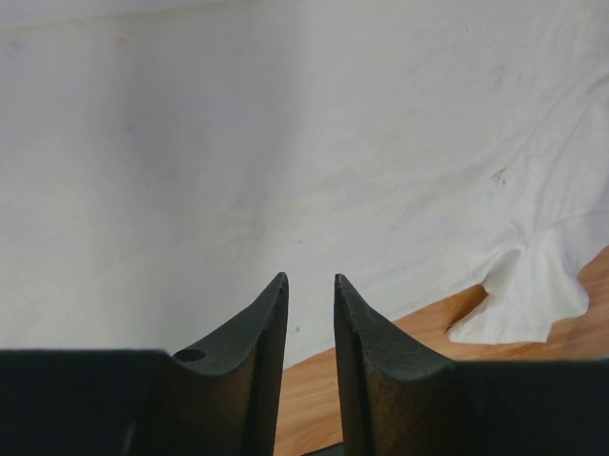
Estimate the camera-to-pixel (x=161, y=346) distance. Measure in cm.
24.9 centimeters
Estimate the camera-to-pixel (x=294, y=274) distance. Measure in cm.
26.7 centimeters
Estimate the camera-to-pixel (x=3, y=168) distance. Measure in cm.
17.5 centimeters
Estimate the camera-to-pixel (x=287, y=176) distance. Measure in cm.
23.4 centimeters
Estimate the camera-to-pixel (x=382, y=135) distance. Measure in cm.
24.8 centimeters
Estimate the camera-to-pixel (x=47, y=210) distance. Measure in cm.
18.9 centimeters
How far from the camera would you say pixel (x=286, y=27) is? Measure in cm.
19.8 centimeters
